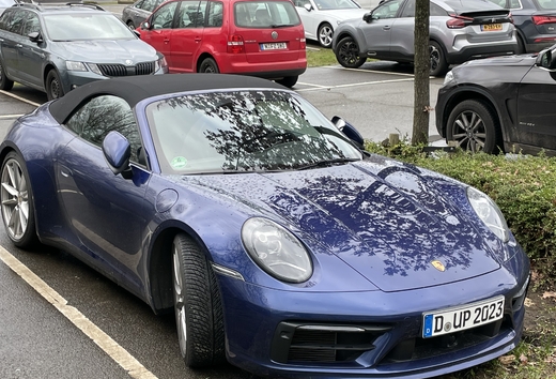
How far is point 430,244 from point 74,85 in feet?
31.6

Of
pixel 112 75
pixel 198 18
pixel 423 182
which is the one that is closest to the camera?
pixel 423 182

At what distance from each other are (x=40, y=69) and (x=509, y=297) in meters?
11.0

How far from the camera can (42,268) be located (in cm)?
613

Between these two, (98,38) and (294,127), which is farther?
(98,38)

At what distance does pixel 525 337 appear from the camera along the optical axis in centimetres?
491

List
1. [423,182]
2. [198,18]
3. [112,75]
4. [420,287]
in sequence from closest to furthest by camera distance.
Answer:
[420,287], [423,182], [112,75], [198,18]

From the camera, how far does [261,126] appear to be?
17.7ft

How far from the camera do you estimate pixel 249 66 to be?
14.9 metres

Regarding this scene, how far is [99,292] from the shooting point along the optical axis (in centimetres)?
567

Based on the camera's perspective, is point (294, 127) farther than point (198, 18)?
No

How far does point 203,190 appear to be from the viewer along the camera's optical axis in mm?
4637

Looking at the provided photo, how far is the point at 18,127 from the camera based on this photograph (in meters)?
6.47

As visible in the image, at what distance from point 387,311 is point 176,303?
1.23 metres

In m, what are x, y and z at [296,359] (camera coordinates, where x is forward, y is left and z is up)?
(3.99, -0.09, -0.77)

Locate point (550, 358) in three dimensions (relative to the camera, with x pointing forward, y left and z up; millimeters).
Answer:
(4622, -1437, -889)

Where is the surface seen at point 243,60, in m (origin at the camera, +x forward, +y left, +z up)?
(14.85, 0.59, 2.18)

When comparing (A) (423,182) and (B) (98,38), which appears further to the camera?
(B) (98,38)

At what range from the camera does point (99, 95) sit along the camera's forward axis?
5.91 metres

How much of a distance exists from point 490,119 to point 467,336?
506 centimetres

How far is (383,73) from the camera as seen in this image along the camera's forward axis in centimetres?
1844

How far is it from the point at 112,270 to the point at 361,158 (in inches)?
66.1

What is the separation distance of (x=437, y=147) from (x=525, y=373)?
3.80 metres
